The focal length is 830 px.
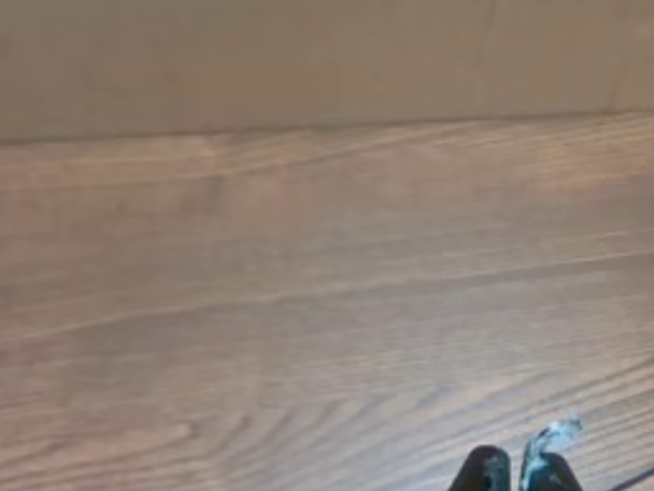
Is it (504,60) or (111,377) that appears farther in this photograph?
(504,60)

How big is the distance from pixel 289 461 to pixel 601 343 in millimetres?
259

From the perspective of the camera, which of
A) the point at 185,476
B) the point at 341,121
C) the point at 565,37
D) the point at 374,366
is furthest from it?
the point at 341,121

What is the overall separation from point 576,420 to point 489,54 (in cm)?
31.5

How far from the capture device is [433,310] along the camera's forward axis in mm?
672

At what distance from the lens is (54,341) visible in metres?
0.657

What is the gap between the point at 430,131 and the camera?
0.766 m

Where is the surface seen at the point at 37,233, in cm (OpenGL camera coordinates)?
(-21.3, 1.1, -70.2)

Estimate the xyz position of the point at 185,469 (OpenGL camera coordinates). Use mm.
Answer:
(-90, -150, -609)

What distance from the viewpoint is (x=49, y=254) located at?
69.5cm

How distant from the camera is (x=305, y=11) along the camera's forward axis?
645 millimetres

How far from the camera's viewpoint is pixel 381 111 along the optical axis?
2.471 feet

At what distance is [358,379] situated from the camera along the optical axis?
64.1cm

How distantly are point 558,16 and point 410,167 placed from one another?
18.6 centimetres

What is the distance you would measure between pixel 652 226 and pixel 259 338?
14.02 inches

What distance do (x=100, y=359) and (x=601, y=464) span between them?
0.372 m

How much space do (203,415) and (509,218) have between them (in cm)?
29.5

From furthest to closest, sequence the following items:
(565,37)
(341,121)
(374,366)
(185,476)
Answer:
(341,121), (565,37), (374,366), (185,476)

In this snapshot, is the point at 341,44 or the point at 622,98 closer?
the point at 341,44

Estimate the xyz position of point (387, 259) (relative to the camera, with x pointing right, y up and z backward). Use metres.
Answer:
(0.052, -0.011, -0.695)

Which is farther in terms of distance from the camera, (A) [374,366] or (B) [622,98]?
(B) [622,98]

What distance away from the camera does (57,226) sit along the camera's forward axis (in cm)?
70.7

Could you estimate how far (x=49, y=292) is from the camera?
26.70 inches
